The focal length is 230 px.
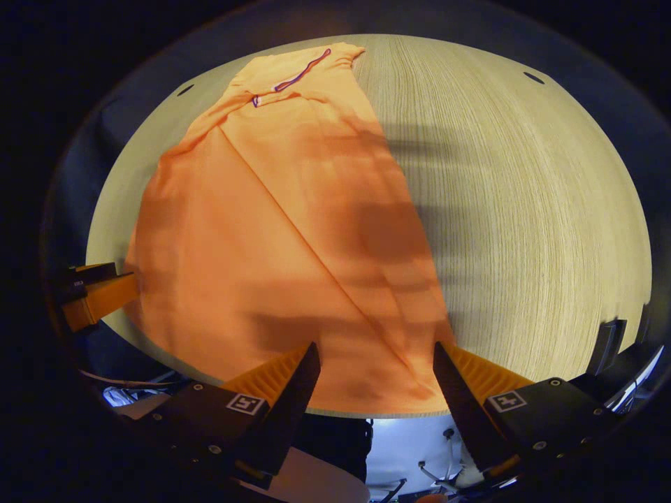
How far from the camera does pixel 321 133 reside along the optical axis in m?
0.181

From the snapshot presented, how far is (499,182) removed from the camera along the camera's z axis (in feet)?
0.485

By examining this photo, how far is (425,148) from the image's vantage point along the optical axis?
0.547 ft

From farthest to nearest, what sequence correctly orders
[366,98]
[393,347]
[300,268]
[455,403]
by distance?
[366,98] → [300,268] → [393,347] → [455,403]

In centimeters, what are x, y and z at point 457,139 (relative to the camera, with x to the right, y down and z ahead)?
(10.9, -12.2, 16.3)

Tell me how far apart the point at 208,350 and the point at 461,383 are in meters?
0.201

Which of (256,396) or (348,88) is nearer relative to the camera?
(256,396)

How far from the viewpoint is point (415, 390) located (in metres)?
0.129

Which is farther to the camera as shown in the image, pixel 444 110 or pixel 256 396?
pixel 444 110

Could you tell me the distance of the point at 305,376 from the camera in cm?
11.9

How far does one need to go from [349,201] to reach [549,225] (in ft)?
0.592

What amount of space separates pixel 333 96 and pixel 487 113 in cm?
17.6

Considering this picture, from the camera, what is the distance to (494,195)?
0.147 m

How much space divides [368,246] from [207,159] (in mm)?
205

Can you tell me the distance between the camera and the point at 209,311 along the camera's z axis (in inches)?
6.80

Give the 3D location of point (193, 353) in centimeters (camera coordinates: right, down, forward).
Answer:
(-14.5, 10.8, 16.6)

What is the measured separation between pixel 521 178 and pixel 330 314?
0.215 meters

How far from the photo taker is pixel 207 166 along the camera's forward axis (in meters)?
0.198

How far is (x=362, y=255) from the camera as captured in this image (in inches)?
6.05

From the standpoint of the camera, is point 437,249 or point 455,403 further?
point 437,249

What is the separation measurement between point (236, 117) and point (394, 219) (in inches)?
8.85

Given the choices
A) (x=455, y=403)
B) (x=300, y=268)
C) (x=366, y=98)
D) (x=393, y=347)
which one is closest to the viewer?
(x=455, y=403)

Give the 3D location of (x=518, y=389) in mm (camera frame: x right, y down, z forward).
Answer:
(74, 67, 53)
